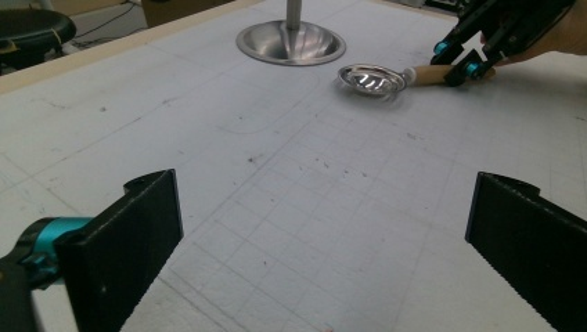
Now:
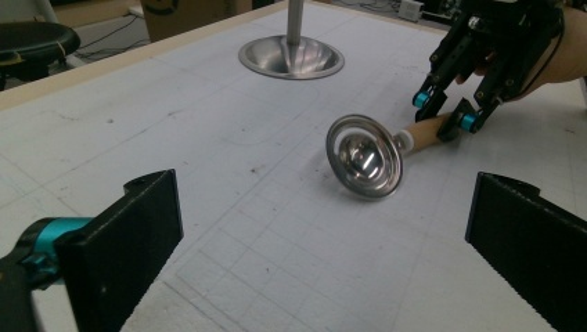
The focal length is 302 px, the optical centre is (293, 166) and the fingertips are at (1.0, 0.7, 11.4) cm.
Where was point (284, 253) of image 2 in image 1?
[282, 246]
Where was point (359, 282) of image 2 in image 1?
[360, 276]
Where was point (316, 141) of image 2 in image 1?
[316, 129]
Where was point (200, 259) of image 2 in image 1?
[194, 252]
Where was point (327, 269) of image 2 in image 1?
[327, 262]
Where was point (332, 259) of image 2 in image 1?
[332, 251]
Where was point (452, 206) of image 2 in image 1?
[457, 197]
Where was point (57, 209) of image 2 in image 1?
[46, 200]
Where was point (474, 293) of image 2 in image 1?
[480, 287]
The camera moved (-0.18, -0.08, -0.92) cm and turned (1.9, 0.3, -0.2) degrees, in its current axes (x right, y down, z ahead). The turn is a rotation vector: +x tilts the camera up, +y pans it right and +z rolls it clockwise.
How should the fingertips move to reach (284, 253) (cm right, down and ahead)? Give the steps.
In image 1: (282, 246)
Lens distortion: small
Corrected for the turn = (282, 246) rotated by (-1.9, -0.3, 0.2) degrees = (280, 257)
Shift in x = 280 - 284 = -4 px, too small to triangulate
Estimated depth ~ 19.0 cm
Right of the camera = (x - centre x) * depth / focal length = (284 - 293) * 19.0 / 302 = -0.6 cm
Down from the camera = (y - centre y) * depth / focal length = (253 - 166) * 19.0 / 302 = 5.5 cm
From the fingertips = (right, down, depth) - fingertips = (-0.6, 5.5, 19.0) - (1.0, 0.7, 11.4) = (-1.6, 4.8, 7.6) cm
Between the fingers? no
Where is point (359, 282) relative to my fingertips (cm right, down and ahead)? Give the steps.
In image 1: (360, 276)
Lens distortion: small
Corrected for the turn = (360, 276) rotated by (-1.9, -0.3, 0.2) degrees = (359, 288)
Shift in y = 288 - 282 = 6 px, too small to triangulate
Estimated depth ~ 17.9 cm
Right of the camera = (x - centre x) * depth / focal length = (359 - 293) * 17.9 / 302 = 3.9 cm
Down from the camera = (y - centre y) * depth / focal length = (282 - 166) * 17.9 / 302 = 6.9 cm
From the fingertips = (right, down, depth) - fingertips = (3.9, 6.9, 17.9) - (1.0, 0.7, 11.4) = (2.9, 6.2, 6.5) cm
Between the fingers? no
